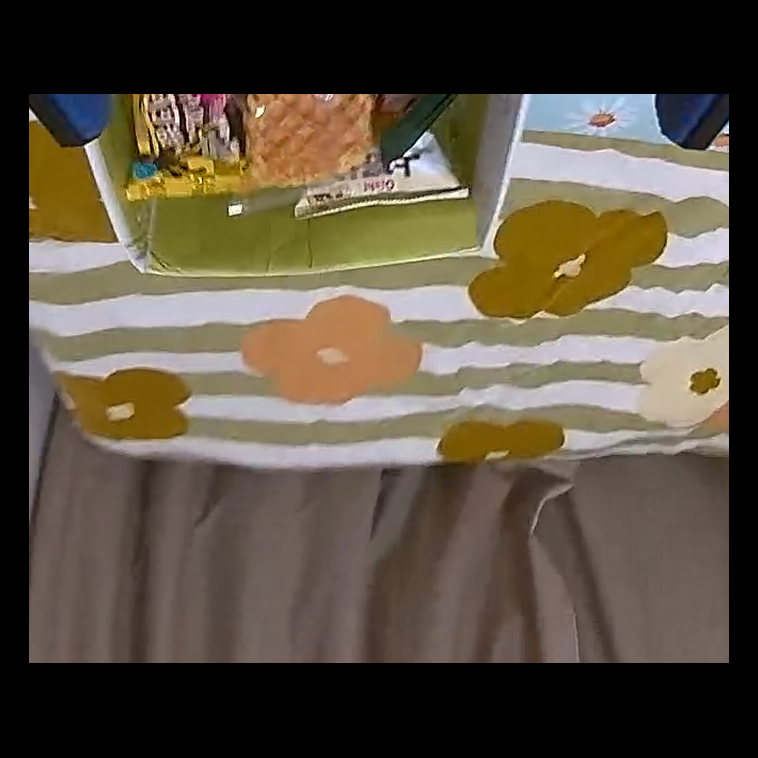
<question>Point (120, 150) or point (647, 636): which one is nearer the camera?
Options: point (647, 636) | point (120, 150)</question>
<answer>point (120, 150)</answer>
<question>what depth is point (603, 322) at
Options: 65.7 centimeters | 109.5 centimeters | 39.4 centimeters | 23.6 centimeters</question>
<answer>109.5 centimeters</answer>
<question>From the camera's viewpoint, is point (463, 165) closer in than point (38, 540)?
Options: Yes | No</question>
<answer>Yes</answer>
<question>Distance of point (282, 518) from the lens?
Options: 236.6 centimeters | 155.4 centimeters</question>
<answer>155.4 centimeters</answer>
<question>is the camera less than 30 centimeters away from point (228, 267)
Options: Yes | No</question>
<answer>No</answer>
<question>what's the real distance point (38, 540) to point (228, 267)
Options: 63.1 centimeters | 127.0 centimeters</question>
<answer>127.0 centimeters</answer>
